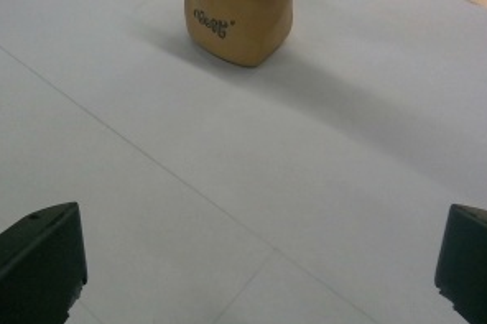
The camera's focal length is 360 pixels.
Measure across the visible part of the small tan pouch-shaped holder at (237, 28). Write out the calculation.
Physical size ≈ 7.6 cm
Edges: (190, 33), (288, 33)
Apparent size = 288 - 190 = 98 px
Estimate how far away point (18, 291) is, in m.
0.066
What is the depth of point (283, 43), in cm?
29.5
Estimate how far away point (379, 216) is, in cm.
21.5
